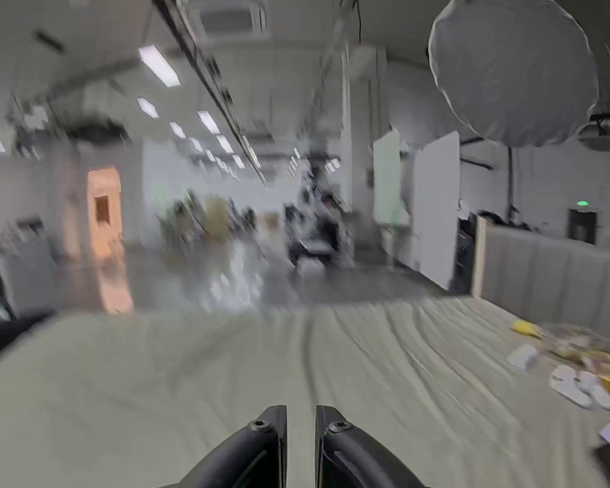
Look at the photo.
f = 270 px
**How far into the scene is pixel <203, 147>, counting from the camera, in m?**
6.71 m

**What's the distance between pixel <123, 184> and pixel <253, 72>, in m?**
4.26 m

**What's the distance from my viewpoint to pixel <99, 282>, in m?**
3.47 m

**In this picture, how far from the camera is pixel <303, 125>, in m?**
7.02 m

